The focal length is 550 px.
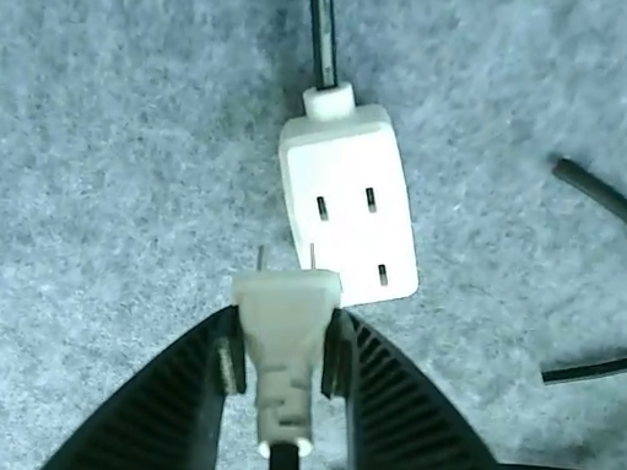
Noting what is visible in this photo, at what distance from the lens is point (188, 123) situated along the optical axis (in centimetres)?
15.0

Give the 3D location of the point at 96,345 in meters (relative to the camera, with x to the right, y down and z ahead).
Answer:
(-0.074, 0.038, 0.189)

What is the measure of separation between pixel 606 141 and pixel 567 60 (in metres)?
0.02

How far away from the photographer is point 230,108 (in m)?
0.15

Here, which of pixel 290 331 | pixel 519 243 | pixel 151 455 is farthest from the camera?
pixel 519 243

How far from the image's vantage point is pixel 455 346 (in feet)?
0.57

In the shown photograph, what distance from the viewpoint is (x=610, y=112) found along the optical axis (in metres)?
0.14

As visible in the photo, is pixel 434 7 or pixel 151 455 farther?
pixel 434 7

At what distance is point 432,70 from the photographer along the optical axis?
0.14 m

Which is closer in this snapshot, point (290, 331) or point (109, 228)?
point (290, 331)

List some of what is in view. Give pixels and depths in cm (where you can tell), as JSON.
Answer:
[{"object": "grey table", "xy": [42, 114], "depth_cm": 15.3}, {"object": "black cord", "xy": [315, 4]}, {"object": "white outlet block", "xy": [349, 219], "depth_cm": 13.8}, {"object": "white two-prong plug", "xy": [285, 300], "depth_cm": 12.1}]

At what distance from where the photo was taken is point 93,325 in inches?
7.28

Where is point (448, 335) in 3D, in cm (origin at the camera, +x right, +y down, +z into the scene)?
(4.2, 3.1, 17.2)

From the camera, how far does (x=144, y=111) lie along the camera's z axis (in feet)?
0.49

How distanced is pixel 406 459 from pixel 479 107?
0.09 meters

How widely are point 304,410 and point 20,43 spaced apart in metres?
0.12

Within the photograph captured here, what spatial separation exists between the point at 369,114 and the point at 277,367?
63 mm

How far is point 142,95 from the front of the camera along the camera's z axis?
0.15 metres
